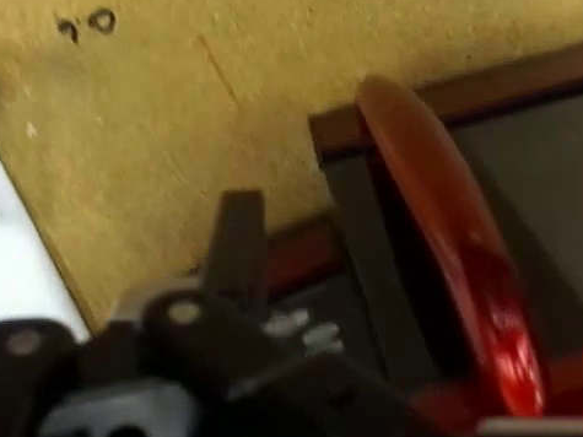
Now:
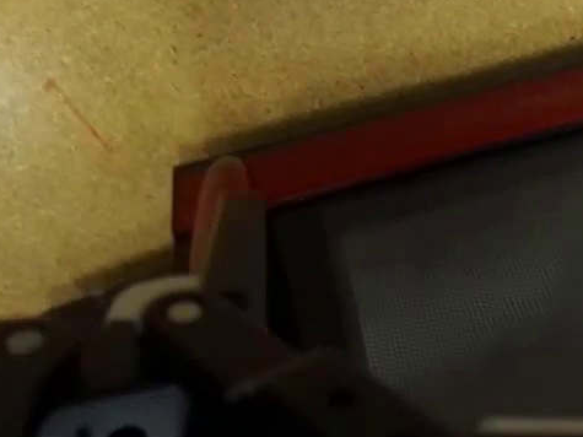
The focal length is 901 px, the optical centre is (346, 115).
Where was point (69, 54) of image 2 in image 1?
[219, 10]
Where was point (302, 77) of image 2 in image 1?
[418, 44]
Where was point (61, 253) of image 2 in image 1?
[183, 224]
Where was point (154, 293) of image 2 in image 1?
on the gripper
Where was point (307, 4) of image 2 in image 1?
out of view
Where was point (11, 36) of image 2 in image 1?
out of view
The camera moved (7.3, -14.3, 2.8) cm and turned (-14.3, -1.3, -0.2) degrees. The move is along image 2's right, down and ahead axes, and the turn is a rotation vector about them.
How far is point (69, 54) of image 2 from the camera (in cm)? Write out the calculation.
Match in image 1: (219, 10)
Lens distortion: small
Without the rotation = (219, 10) rotated by (14.3, 1.3, 0.2) degrees = (233, -230)
Disparity in y = -230 - 54 = -284 px
Pixels from centre = -230 - 115 = -345 px
Depth = (focal length · move down - pixels from centre · move ahead) / disparity = (901 · (-14.3) - (-345) · 2.8) / (-284) = (-12884.3 - (-966)) / (-284) = -11918.3 / (-284) = 42.0 cm
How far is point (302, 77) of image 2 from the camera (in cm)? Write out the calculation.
Match in image 1: (418, 44)
Lens distortion: small
Without the rotation = (418, 44) rotated by (14.3, 1.3, 0.2) degrees = (444, -192)
Disparity in y = -192 - 77 = -269 px
Pixels from centre = -192 - 115 = -307 px
Depth = (focal length · move down - pixels from centre · move ahead) / disparity = (901 · (-14.3) - (-307) · 2.8) / (-269) = (-12884.3 - (-859.6)) / (-269) = -12024.7 / (-269) = 44.7 cm
